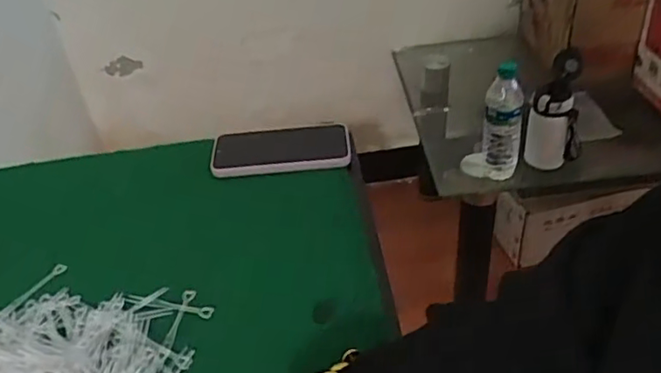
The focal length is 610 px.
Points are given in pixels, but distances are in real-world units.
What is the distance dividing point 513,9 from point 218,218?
3.675 ft

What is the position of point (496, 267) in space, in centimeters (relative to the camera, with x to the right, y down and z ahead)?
(38.7, 18.9, 142.9)

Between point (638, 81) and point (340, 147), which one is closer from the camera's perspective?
point (340, 147)

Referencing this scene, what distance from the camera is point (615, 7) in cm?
120.4

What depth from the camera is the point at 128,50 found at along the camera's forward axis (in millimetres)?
1476

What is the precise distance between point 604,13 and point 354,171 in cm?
81.5

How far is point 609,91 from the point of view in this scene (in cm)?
131.1

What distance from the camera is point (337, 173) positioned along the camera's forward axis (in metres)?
0.665

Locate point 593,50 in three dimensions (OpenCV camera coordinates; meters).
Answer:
(0.535, -0.277, 1.245)

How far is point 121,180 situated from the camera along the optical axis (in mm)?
666

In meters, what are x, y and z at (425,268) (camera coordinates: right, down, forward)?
(0.240, 0.207, 1.550)

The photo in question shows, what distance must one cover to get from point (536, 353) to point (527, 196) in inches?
38.04

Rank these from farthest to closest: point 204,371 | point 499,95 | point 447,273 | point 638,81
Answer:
point 447,273 > point 638,81 > point 499,95 > point 204,371

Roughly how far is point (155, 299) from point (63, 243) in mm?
194

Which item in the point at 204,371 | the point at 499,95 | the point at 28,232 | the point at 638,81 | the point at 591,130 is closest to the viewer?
the point at 204,371

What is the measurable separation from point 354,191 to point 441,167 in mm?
1064

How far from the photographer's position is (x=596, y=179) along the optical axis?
46.02 inches

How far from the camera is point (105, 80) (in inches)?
64.00

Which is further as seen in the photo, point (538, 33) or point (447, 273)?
point (447, 273)

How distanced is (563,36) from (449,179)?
1.765 ft

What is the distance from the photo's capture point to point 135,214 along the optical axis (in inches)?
26.35

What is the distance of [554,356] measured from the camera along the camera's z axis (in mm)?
451
